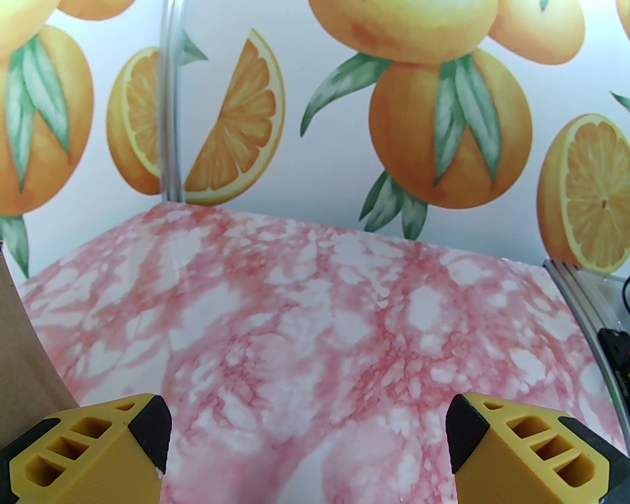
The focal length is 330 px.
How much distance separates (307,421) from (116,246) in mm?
369

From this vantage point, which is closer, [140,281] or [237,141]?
[140,281]

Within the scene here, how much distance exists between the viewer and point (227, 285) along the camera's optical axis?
1.155ft

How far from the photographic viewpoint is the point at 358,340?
0.28 m

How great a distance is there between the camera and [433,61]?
409mm

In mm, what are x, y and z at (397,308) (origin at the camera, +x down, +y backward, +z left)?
(57, -332, -95)

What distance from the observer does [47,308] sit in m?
0.28

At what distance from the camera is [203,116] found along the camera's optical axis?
56.1cm

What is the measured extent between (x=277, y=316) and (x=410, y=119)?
35.7 centimetres

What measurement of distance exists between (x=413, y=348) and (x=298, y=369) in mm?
105

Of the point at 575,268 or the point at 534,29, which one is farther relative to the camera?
the point at 575,268

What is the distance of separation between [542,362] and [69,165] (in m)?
0.65

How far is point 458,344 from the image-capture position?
0.28m

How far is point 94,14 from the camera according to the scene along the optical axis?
12.39 inches

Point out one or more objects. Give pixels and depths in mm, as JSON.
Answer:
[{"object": "pink marbled table", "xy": [315, 315], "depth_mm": 317}]

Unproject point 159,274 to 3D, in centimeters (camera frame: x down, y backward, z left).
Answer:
(2.4, -36.4, 17.3)

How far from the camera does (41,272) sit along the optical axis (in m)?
0.34

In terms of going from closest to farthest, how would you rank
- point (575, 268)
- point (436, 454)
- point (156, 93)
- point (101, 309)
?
point (436, 454)
point (101, 309)
point (575, 268)
point (156, 93)
